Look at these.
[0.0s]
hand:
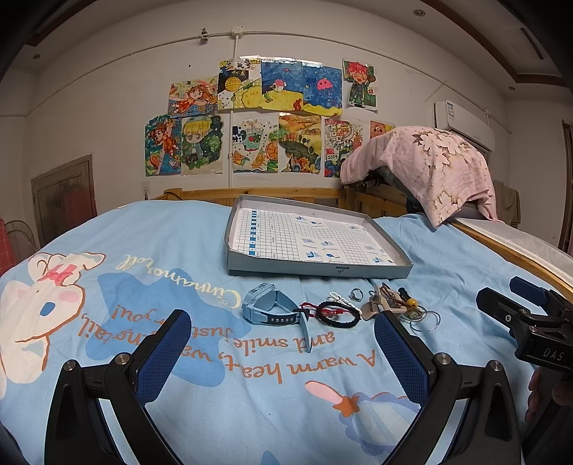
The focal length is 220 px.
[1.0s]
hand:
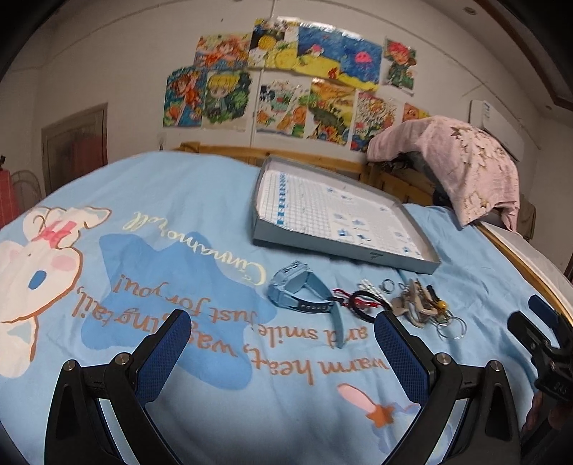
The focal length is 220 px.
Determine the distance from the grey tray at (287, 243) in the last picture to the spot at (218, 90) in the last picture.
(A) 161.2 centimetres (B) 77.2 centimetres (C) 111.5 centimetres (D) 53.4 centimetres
C
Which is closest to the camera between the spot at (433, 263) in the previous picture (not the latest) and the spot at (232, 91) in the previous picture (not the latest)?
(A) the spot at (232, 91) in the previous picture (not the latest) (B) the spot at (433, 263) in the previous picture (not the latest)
B
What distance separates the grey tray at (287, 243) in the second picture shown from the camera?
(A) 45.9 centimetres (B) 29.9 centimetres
B
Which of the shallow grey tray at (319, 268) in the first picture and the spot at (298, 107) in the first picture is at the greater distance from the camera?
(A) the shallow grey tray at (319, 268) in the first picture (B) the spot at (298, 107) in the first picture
B
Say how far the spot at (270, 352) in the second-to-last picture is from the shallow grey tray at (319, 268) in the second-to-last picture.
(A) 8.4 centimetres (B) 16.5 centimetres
B
